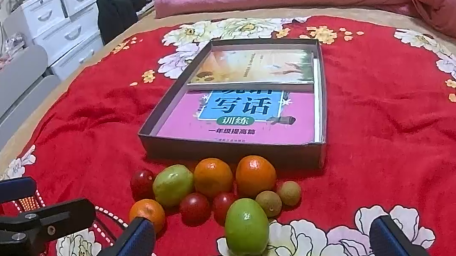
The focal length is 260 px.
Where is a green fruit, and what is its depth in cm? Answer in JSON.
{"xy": [246, 224], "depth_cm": 21.0}
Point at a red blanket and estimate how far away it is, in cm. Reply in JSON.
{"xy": [422, 144], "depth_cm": 28.2}
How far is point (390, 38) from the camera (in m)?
0.483
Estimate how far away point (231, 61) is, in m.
0.468
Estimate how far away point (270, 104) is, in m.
0.367
